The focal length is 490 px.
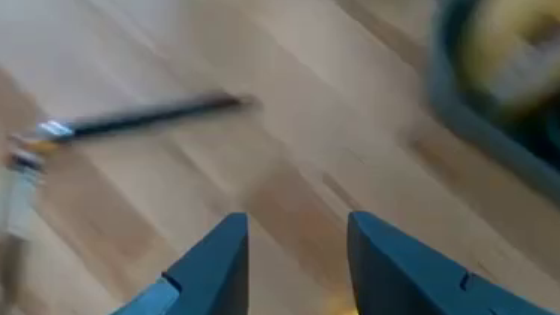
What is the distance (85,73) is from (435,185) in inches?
8.91

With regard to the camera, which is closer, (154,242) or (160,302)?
(160,302)

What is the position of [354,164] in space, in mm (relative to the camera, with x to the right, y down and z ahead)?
(43, 4, 286)

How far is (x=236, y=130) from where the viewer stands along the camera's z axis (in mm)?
293

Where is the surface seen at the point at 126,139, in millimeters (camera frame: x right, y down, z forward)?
(-95, -11, 294)

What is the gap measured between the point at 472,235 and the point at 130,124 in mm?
210

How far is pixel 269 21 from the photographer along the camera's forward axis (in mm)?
308

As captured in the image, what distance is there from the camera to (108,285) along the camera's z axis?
276 millimetres

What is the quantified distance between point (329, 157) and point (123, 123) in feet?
0.418

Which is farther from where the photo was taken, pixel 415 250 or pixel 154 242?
pixel 154 242

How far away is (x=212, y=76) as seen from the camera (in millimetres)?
301

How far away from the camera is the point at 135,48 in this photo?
12.08 inches

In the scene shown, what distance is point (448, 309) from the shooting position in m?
0.064

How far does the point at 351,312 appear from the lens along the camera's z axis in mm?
268

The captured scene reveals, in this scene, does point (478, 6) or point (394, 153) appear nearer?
point (478, 6)

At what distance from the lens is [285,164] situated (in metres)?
0.288

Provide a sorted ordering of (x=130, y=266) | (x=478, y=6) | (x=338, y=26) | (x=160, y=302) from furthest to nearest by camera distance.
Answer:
(x=338, y=26)
(x=130, y=266)
(x=478, y=6)
(x=160, y=302)

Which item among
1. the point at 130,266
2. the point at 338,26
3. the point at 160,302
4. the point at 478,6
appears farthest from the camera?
the point at 338,26

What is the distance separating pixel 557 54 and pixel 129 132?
0.228 m

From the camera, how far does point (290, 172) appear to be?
0.939ft

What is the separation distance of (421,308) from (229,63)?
25.2cm

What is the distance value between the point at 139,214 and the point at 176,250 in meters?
0.031

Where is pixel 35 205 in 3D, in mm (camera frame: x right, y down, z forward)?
(-148, 29, 287)
